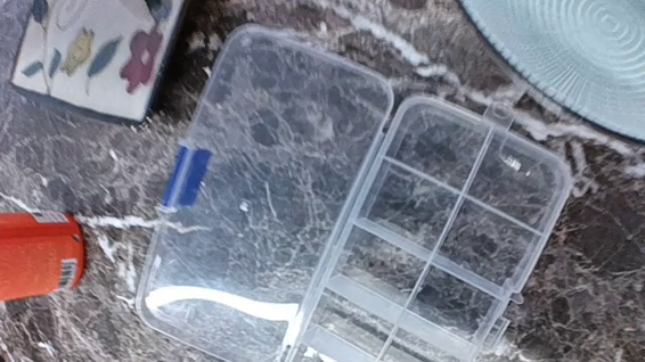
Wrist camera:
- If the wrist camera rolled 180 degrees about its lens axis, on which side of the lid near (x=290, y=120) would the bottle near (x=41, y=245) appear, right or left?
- right
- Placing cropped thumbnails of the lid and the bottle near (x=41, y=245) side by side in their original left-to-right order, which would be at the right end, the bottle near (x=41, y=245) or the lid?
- the lid
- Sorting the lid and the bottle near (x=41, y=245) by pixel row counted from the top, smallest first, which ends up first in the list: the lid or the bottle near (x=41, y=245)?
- the lid
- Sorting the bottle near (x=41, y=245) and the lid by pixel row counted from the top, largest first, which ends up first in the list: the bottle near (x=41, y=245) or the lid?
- the bottle
